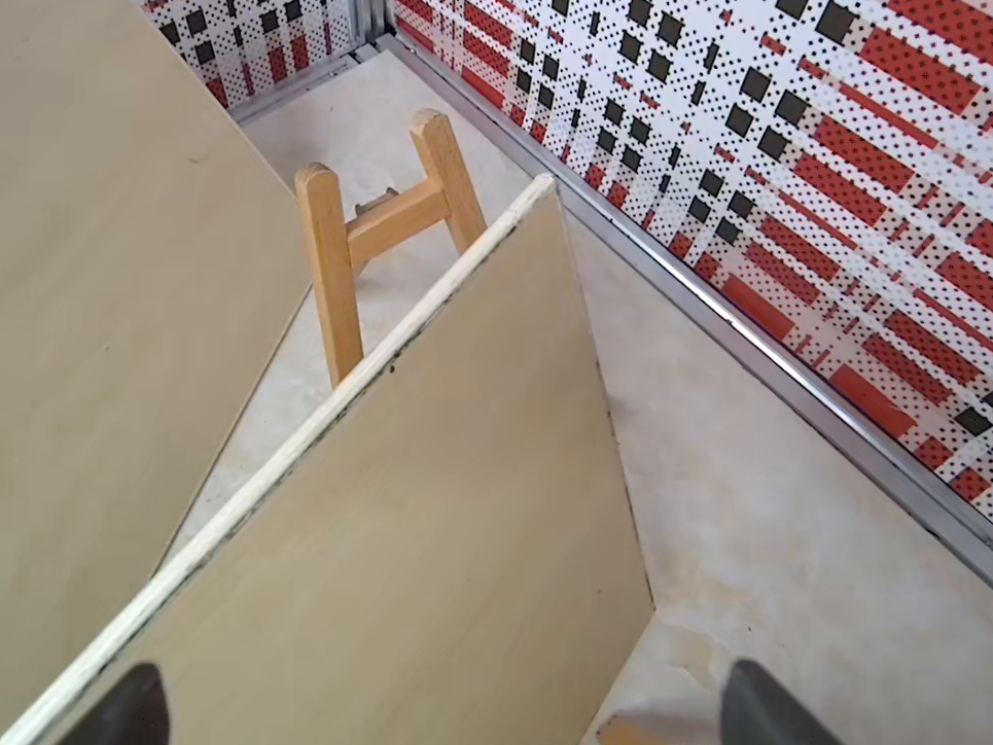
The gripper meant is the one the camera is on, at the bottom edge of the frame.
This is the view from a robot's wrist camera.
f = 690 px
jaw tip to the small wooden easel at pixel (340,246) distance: 29 cm
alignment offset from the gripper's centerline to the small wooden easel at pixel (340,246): left 5 cm and down 4 cm
